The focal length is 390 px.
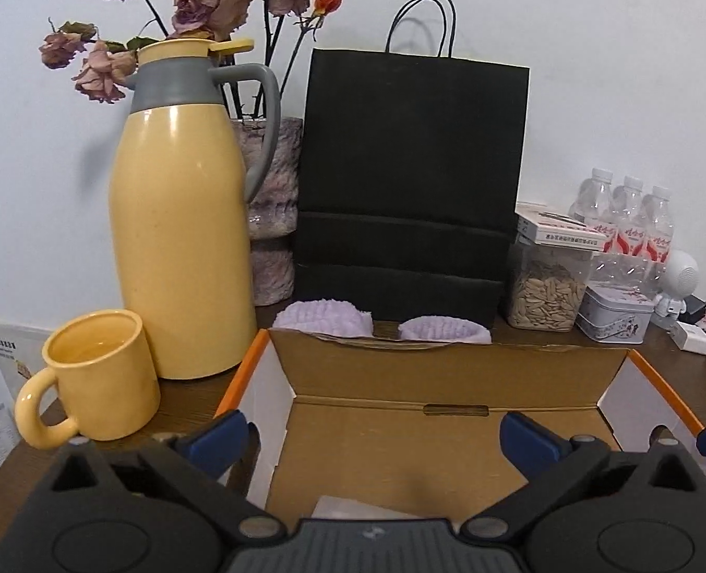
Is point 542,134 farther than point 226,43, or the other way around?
point 542,134

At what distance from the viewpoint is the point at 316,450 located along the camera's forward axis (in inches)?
10.65

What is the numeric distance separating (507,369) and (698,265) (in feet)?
1.919

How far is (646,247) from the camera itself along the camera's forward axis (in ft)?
1.566

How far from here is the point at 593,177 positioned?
1.571 feet

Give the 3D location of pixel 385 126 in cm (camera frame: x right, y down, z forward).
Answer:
(3.4, -18.2, 41.3)

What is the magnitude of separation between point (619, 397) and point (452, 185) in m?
0.288

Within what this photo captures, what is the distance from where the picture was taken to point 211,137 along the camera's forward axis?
0.302m

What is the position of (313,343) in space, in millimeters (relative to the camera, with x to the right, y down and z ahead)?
(-31, 45, 302)

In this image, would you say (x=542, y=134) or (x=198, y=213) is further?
(x=542, y=134)

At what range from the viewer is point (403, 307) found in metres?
0.479

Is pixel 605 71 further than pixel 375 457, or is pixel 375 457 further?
pixel 605 71

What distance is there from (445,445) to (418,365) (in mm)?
68

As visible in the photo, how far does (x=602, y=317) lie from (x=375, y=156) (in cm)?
35.7

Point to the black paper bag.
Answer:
(411,181)

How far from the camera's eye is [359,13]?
450 mm

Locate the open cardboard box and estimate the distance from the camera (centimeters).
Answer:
(442,447), 27.7 centimeters

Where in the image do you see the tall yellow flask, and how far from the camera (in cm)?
[181, 238], 30.3 cm

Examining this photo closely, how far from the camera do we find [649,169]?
18.82 inches

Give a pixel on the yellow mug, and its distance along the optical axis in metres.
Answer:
(98,379), 0.239 metres

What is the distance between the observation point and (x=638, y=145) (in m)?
0.468
